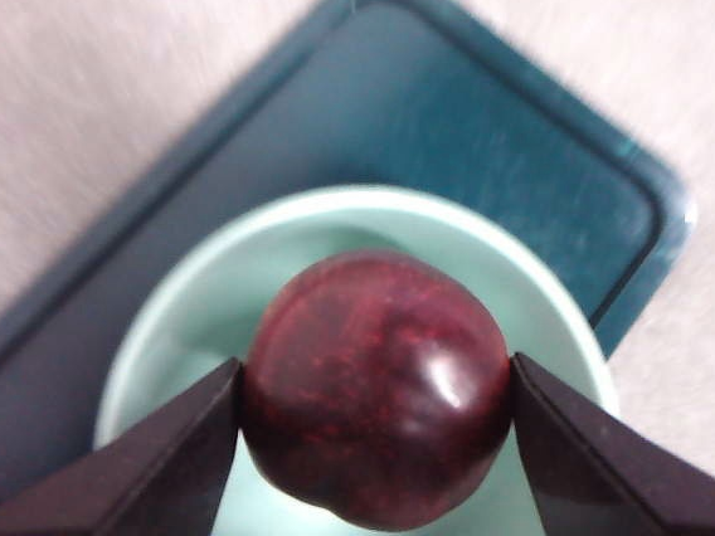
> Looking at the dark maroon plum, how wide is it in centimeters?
The estimated width of the dark maroon plum is 5.2 cm.
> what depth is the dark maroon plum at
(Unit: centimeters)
From the viewpoint of this photo, the dark maroon plum is 10.1 cm away.
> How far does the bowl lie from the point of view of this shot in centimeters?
Relative to the camera, the bowl sits at a depth of 15.9 cm.
